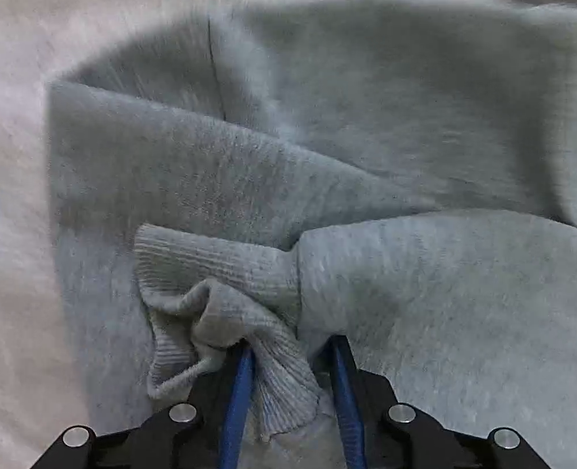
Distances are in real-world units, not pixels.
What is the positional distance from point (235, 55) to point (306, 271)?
82 mm

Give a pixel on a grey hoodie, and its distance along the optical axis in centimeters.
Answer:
(406,106), 12.0 centimeters

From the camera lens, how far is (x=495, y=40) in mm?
110

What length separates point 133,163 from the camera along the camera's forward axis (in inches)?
4.67

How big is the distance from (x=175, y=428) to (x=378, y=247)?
0.276 feet

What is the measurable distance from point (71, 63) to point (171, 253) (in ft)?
0.304

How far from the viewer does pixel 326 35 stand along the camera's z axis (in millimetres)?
117

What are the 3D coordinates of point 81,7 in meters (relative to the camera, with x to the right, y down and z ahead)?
(-0.090, -0.101, 0.111)

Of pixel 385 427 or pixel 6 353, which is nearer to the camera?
pixel 385 427

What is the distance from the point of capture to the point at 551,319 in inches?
4.97

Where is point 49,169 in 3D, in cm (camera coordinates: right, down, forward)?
(-9.6, -2.8, 11.7)

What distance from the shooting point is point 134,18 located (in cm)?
11.2

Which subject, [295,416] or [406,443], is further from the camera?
[295,416]

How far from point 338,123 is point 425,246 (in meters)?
0.053

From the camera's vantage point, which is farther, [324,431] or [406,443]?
[324,431]

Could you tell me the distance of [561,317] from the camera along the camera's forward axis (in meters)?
0.126

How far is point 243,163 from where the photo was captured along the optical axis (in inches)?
4.61

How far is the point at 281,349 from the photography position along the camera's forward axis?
0.115 meters
